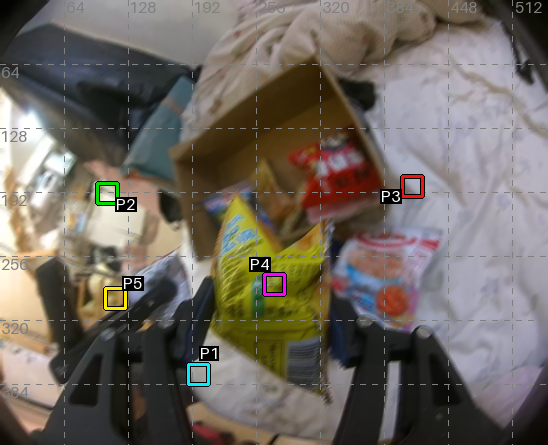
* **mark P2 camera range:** 217.1 cm.
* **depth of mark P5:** 156.4 cm.
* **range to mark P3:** 21.0 cm.
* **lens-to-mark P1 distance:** 34.2 cm.
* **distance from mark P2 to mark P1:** 276.7 cm.
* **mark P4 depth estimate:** 8.6 cm.
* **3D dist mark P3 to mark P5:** 223.0 cm.
